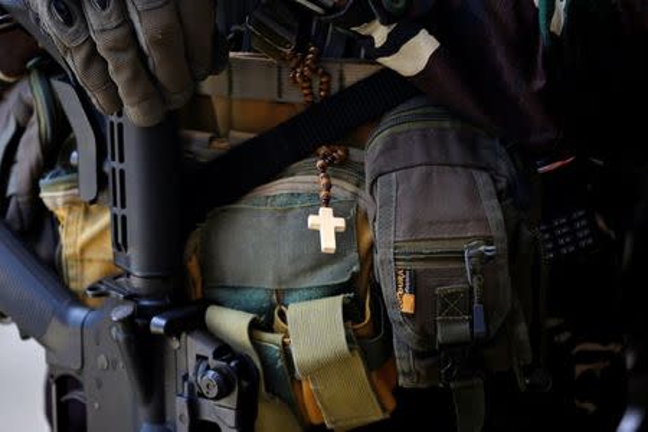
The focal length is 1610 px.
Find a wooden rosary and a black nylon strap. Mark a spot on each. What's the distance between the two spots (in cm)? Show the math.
Wooden rosary: pixel (324, 151), depth ≈ 105.9 cm
Black nylon strap: pixel (295, 138), depth ≈ 106.5 cm
Gap in the image plane ≈ 2.1 cm
Depth gap = 106.5 - 105.9 = 0.6 cm
Straight-line distance = √(gap in the image plane² + depth gap²) = √(2.1² + 0.6²) = 2.2 cm
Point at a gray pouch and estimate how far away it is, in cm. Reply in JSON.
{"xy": [441, 236], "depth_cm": 99.4}
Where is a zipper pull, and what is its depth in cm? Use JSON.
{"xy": [477, 281], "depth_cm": 98.7}
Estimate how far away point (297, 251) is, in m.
1.051
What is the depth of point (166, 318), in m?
1.071
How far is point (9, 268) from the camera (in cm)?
117.3
